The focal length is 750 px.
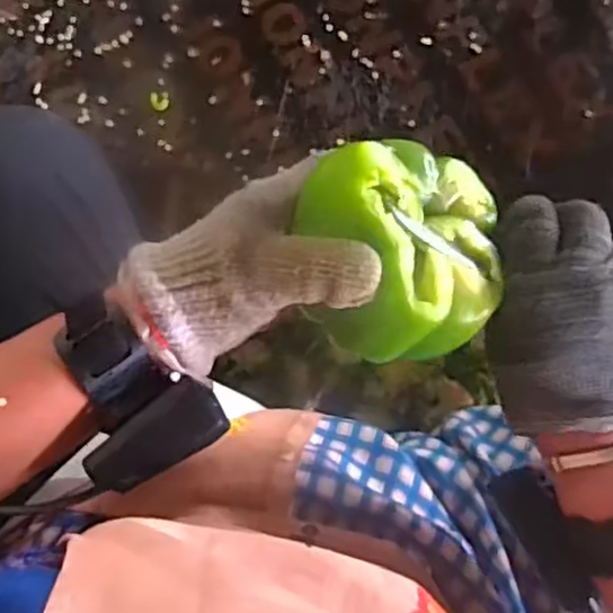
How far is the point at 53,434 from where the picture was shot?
36.5cm

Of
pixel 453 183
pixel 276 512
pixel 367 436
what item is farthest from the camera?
pixel 367 436

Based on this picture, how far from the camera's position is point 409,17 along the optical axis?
0.592 metres

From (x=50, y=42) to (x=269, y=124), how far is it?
0.619 ft

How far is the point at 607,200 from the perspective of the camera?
1.941 ft

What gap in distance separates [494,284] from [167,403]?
167 mm

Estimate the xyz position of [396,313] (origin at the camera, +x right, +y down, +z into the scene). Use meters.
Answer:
(0.038, 0.003, 0.331)

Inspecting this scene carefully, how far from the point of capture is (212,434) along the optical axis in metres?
0.373

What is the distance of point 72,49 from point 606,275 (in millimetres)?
435

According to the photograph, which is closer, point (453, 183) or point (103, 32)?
point (453, 183)

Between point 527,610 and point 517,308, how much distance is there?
0.194m

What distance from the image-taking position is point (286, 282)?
13.26 inches

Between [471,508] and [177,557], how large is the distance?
9.67 inches

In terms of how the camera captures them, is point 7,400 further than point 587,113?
No

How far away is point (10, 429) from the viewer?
1.150ft

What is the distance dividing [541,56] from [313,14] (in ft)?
0.608

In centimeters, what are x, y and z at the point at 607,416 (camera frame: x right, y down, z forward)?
(13.6, 4.9, 35.7)

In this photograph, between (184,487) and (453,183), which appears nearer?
(453,183)

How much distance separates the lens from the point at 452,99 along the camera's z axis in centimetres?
60.0

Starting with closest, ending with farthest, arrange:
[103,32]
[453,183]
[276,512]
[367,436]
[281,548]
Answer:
[281,548] < [453,183] < [276,512] < [367,436] < [103,32]

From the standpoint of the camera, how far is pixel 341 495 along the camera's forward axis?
423mm

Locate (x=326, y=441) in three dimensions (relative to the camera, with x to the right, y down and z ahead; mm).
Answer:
(11, 85, 481)

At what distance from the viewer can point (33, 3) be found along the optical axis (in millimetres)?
574
